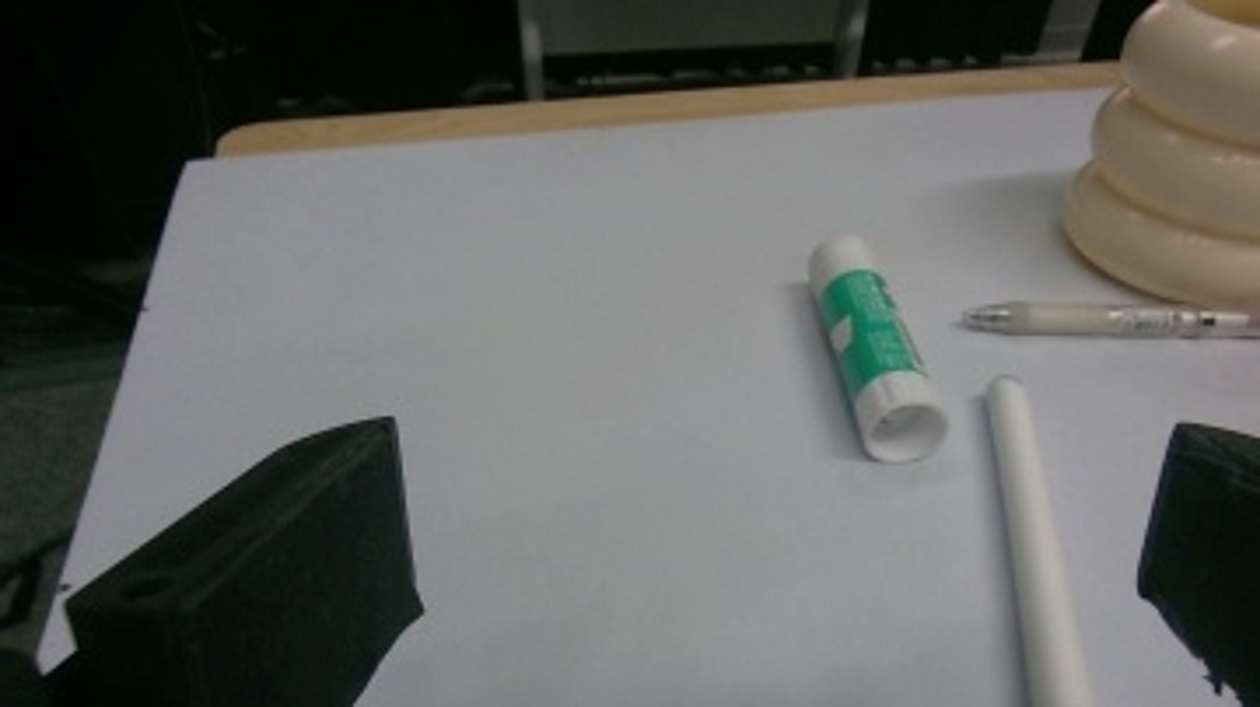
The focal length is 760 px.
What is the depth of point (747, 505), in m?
0.22
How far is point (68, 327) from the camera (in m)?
1.29
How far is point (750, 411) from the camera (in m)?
0.24
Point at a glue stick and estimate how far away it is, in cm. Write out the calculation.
Position in the image: (880, 369)
Endpoints: (839, 361), (909, 338)
Apparent size = √((909 - 839)² + (361 - 338)²) = 74 px
Physical size ≈ 2.3 cm
Distance from the camera = focal length × physical size / apparent size = 760 × 2.3 / 74 = 23.6 cm
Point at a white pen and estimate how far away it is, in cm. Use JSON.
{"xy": [1020, 320], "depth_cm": 28.1}
